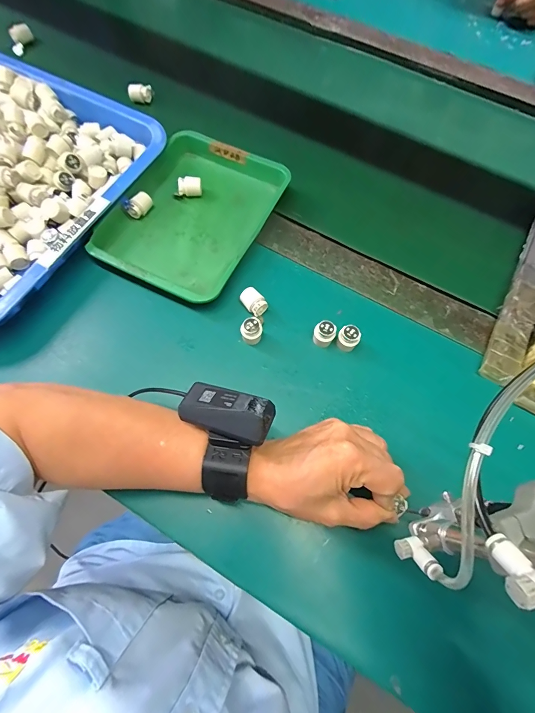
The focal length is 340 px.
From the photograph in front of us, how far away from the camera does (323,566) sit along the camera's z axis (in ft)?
0.93

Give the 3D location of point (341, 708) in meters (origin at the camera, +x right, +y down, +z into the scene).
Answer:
(0.087, 0.415, 0.402)

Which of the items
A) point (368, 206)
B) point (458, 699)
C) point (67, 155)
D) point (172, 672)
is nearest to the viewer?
point (172, 672)

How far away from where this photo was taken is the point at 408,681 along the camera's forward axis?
0.840ft

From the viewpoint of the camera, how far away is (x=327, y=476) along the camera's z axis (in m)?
0.24

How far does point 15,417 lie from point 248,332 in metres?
0.20

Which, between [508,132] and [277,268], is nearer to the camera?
[277,268]

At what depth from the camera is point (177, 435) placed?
0.27m

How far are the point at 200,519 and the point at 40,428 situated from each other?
0.485 ft

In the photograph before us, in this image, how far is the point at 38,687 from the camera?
0.17 m

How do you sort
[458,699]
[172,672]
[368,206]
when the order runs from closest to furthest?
1. [172,672]
2. [458,699]
3. [368,206]

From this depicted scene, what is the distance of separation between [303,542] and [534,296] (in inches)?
13.87

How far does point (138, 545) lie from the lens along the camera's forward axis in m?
0.42

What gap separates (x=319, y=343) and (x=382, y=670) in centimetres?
27.4

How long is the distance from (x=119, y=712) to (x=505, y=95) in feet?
2.78

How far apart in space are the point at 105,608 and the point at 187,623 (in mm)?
68

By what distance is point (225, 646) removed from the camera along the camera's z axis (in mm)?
275

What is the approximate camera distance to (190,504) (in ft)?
0.98

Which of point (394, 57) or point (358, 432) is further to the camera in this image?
point (394, 57)

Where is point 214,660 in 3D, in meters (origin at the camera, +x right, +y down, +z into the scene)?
(-0.039, 0.223, 0.251)

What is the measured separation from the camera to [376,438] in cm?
28.1

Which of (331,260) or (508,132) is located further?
(508,132)

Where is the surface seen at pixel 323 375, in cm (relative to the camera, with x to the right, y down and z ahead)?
(5.7, 1.9, 34.9)
